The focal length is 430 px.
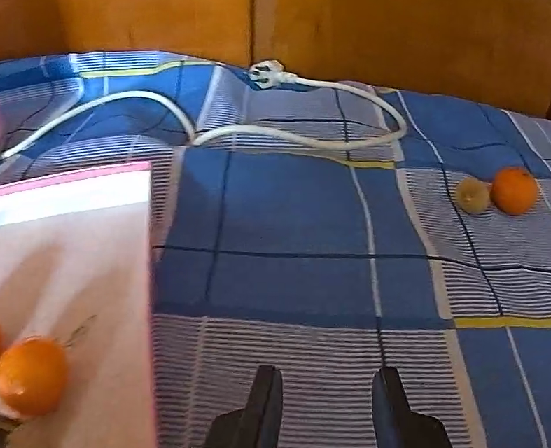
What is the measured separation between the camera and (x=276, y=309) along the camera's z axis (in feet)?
0.75

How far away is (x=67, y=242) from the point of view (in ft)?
0.83

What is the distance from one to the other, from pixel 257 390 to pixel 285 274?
14.7 cm

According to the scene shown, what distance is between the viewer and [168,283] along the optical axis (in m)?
0.24

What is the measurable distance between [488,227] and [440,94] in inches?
9.62

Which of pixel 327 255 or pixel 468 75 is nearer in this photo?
pixel 327 255

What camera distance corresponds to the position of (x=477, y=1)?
39.4cm

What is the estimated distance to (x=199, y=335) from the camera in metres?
0.21

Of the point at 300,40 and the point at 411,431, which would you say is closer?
the point at 411,431

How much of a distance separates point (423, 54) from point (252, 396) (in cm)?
45.0

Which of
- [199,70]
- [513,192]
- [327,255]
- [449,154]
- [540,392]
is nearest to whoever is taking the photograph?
[540,392]

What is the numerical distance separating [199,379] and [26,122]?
0.35m

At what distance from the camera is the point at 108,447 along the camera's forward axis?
0.519 ft

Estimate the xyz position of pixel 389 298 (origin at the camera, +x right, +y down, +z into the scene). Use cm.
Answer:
(6.4, 4.2, 23.5)

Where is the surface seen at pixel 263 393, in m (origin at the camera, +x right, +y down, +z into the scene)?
(-0.004, 0.041, 0.100)

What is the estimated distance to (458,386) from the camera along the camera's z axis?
19.0 centimetres

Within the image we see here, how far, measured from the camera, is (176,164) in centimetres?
30.1

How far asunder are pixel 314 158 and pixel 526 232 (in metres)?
0.17

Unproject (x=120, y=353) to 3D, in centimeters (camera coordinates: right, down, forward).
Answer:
(-7.7, 6.2, 19.5)

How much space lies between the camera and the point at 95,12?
0.41m

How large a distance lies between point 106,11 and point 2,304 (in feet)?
1.12

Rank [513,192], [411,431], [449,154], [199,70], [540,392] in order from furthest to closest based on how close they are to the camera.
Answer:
1. [199,70]
2. [449,154]
3. [513,192]
4. [540,392]
5. [411,431]

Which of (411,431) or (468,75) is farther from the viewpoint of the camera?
(468,75)
